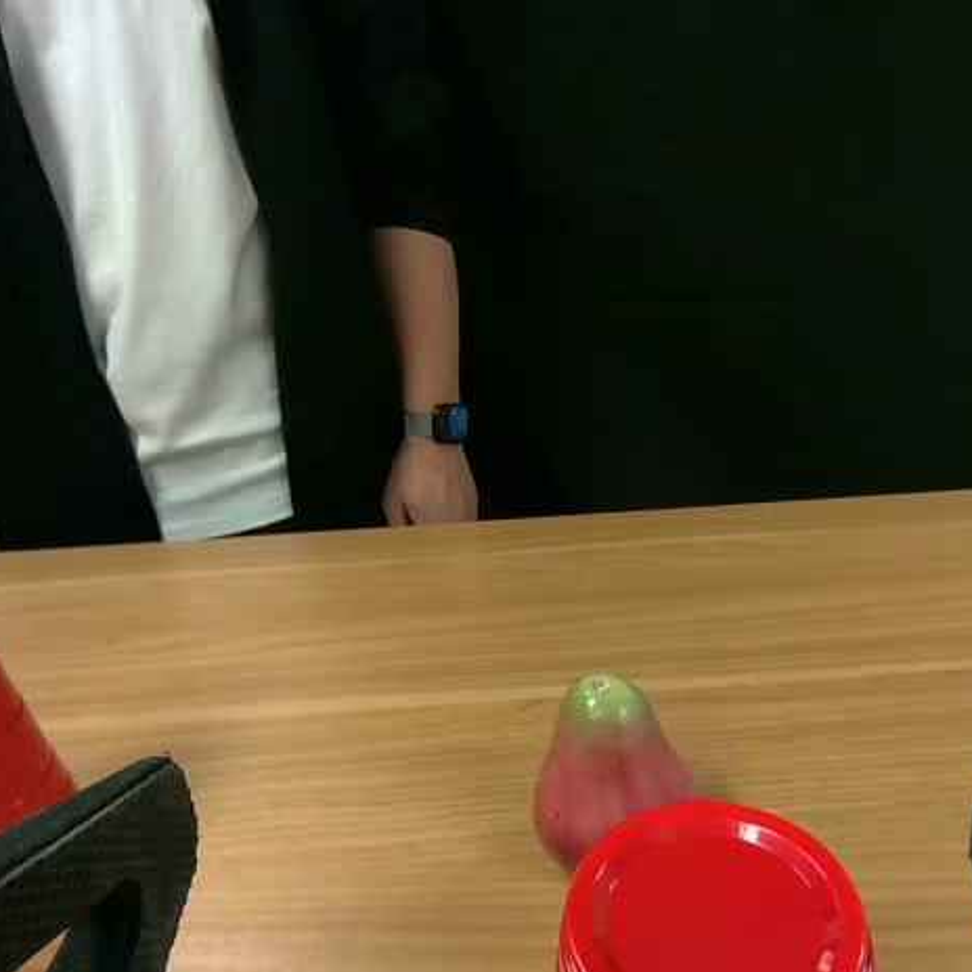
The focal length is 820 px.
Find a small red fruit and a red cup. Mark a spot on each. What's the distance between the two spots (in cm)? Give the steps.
Small red fruit: at (614, 765), depth ≈ 29.1 cm
Red cup: at (707, 901), depth ≈ 16.8 cm
Difference across the image ≈ 1.8 cm
Depth difference = 29.1 - 16.8 = 12.3 cm
Distance = √(difference across the image² + depth difference²) = √(1.8² + 12.3²) = 12.4 cm
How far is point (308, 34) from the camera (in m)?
0.607
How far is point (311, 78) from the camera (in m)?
0.609
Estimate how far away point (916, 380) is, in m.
0.765
